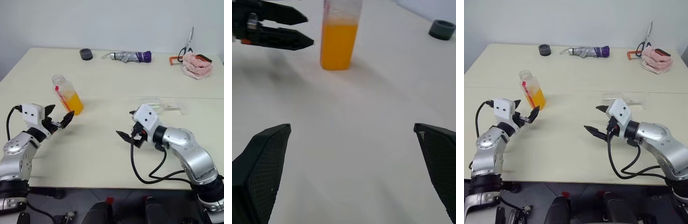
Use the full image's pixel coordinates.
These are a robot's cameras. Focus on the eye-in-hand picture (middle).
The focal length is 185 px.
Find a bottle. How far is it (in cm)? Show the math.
Pixel: (339, 42)
Endpoints: (321, 33), (355, 36)
Span in pixels = sqrt((355 - 321)**2 + (36 - 33)**2) = 34 px
Physical span ~ 5.6 cm
Distance from the camera = focal length * physical span / span in pixels = 185 * 5.6 / 34 = 30.5 cm
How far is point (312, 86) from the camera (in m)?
0.303
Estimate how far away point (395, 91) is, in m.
0.322
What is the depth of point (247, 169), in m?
0.060
